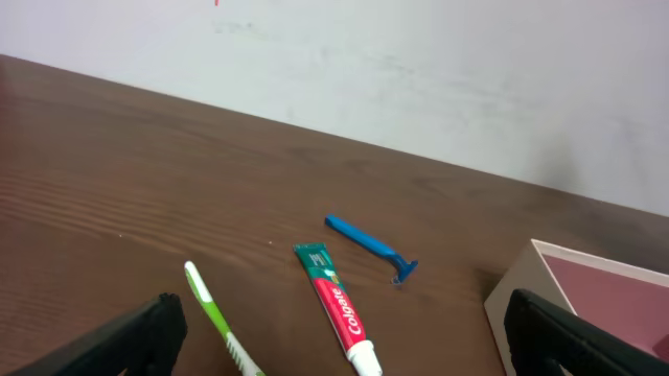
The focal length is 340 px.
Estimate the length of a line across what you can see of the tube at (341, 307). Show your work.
True size ≈ 2.1 cm
Opposite edges: (328, 314), (350, 303)
Size in pixels = √((350 − 328)² + (314 − 303)²) = 25 px
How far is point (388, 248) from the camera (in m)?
0.364
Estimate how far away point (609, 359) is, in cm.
6.0
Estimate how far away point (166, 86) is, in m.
0.582
